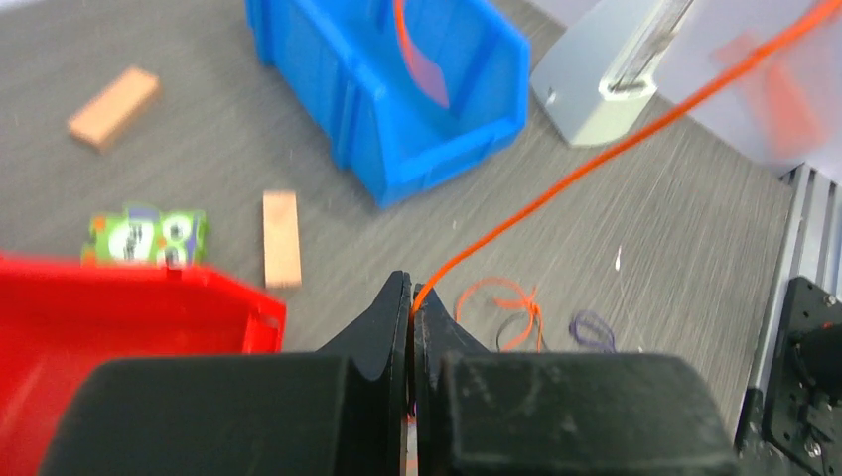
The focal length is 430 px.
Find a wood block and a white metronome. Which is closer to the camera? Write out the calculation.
Wood block: at (106, 116), depth ≈ 32.6 cm
White metronome: at (595, 88), depth ≈ 42.2 cm
Compare the depths: 32.6 < 42.2
Answer: wood block
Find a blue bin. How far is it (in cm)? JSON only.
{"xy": [407, 143], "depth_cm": 40.7}
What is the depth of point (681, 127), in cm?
54.2
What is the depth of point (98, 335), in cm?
26.6
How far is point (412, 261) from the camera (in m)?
0.351
